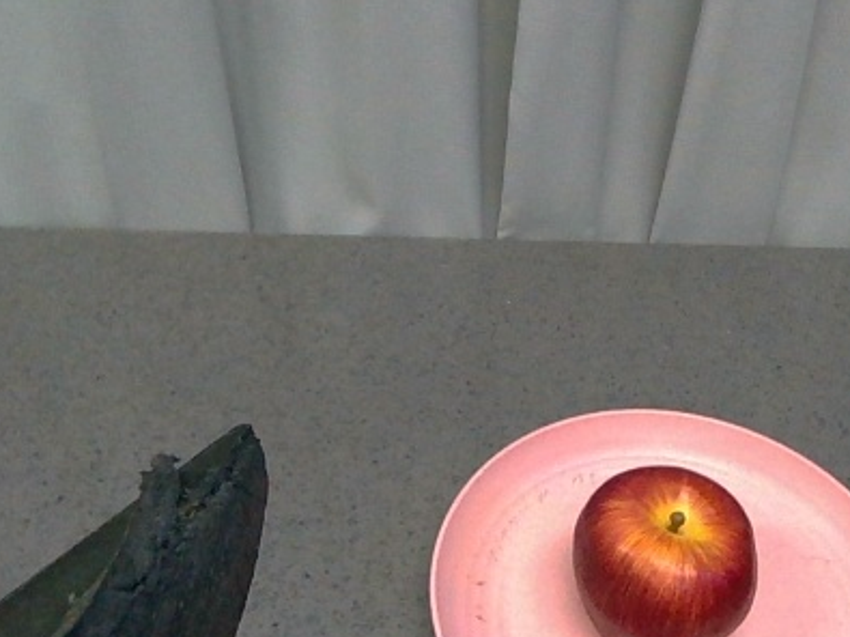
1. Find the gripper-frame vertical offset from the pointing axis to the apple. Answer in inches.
down by 7.9 inches
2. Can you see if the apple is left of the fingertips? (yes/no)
no
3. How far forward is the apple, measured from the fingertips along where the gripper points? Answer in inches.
6.8 inches
